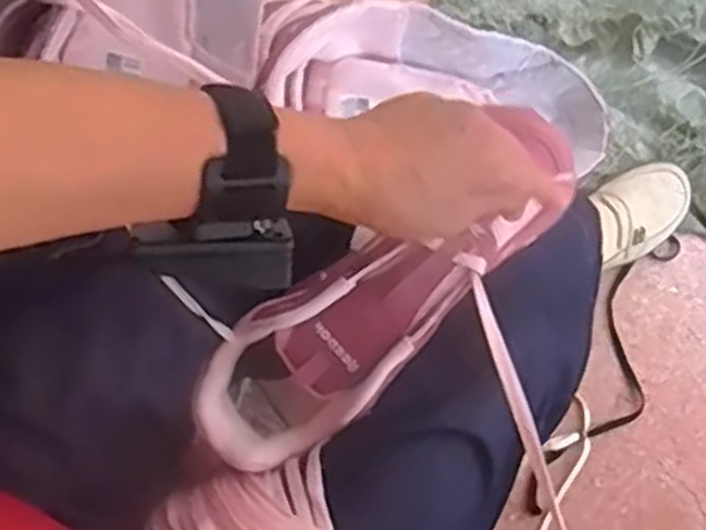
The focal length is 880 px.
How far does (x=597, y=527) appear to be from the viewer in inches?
34.90

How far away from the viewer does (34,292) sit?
1.512 ft

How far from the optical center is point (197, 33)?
60.1cm

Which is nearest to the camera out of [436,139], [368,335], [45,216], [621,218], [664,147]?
[45,216]

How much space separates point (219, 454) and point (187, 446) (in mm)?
33

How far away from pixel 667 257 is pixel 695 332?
87 mm

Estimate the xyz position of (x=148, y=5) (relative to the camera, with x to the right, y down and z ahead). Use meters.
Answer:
(-0.131, -0.166, 0.574)

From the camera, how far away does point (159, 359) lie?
1.568 feet

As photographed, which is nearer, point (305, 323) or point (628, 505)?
point (305, 323)

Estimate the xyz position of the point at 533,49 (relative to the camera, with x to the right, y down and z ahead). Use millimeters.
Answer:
(133, -158, 640)

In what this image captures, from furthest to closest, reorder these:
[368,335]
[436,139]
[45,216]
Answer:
[368,335], [436,139], [45,216]

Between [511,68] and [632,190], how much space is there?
28.5 cm

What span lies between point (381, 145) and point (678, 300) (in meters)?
0.658

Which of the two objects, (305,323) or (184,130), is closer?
(184,130)

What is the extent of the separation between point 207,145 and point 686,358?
73.6 cm

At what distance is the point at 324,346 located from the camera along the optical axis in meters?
0.470

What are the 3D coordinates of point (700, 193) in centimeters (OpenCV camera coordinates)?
(37.9, -7.9, 93.9)

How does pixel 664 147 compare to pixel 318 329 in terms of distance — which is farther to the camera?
pixel 664 147

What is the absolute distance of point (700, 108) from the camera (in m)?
0.954

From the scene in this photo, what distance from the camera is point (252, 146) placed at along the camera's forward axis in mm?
345

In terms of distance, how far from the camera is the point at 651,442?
0.906m

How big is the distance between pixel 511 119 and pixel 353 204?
15.4 centimetres

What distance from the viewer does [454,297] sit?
1.562ft
